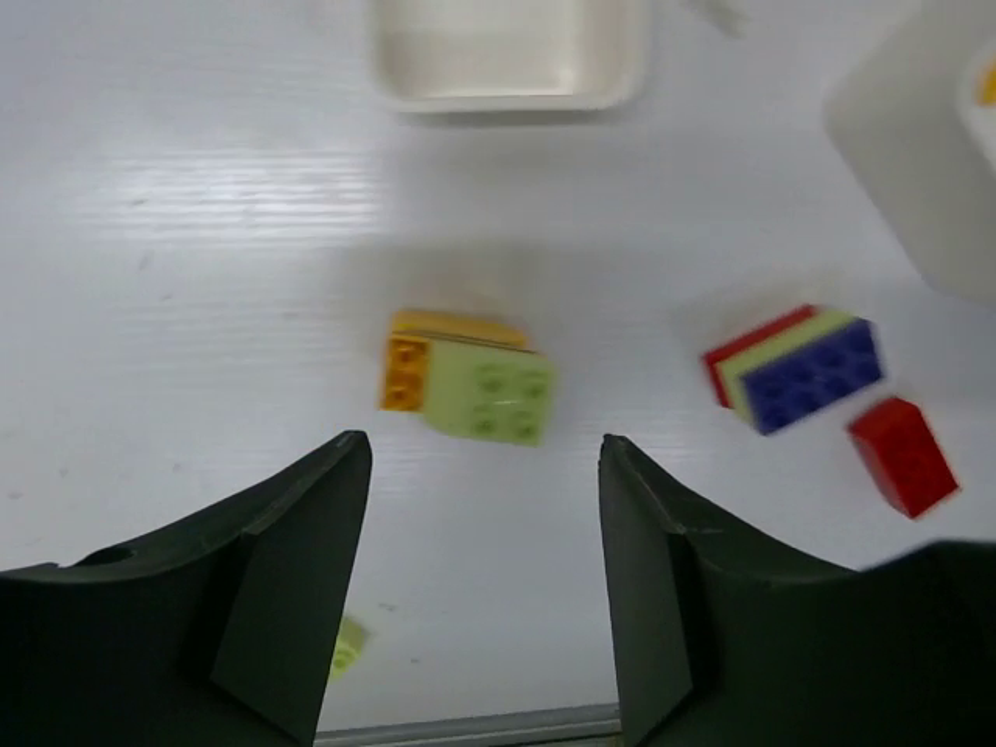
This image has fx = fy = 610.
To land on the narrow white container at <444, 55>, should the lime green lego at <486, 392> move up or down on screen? up
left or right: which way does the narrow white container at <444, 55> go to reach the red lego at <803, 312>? right
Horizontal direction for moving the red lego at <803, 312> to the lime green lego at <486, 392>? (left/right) left
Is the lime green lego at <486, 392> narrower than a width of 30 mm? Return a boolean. false
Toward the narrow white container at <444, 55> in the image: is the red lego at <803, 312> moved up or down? up
